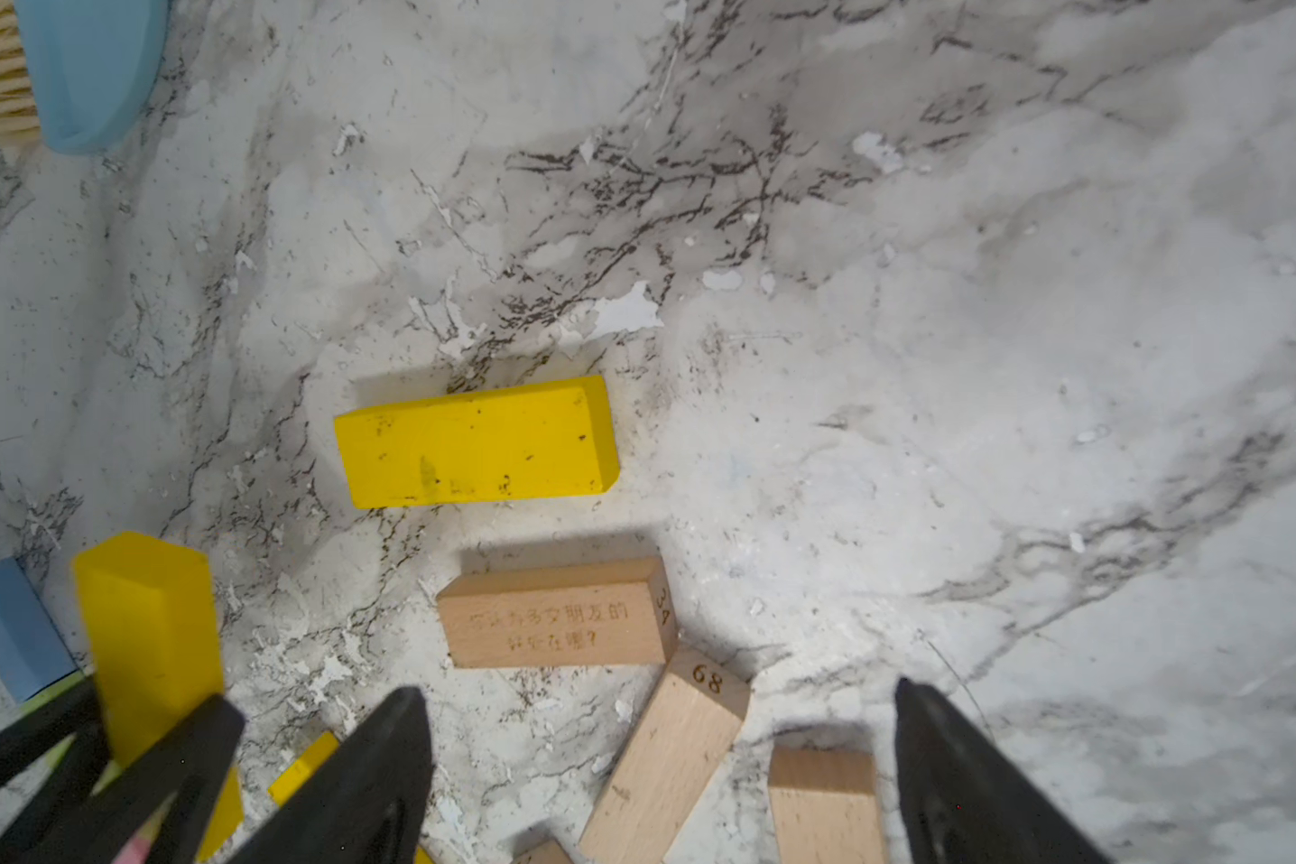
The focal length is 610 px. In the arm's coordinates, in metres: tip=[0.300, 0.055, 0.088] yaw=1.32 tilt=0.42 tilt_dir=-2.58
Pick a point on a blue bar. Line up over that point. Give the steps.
Blue bar: pixel (16, 626)
Where the gripper would land: (741, 516)
Offset right in the image: about -0.335 m
Offset up in the image: about -0.092 m
Image right, in the arm's axes = (cos(yaw), sin(yaw)) = (cos(1.32), sin(1.32)) = (0.248, 0.969)
Image up, in the arm's axes = (-sin(yaw), cos(yaw)) = (-0.969, 0.248)
Move = offset right * image right + offset up * image up = -0.335 * (0.248, 0.969) + (-0.092) * (-0.969, 0.248) = (0.006, -0.347) m
New position = tip + move = (0.300, 0.055) + (0.006, -0.347) = (0.306, -0.292) m
Distance to move = sqrt(0.006^2 + (-0.347)^2) = 0.347 m
Lined up to begin with (within 0.02 m)? 0.347 >= 0.02, so no
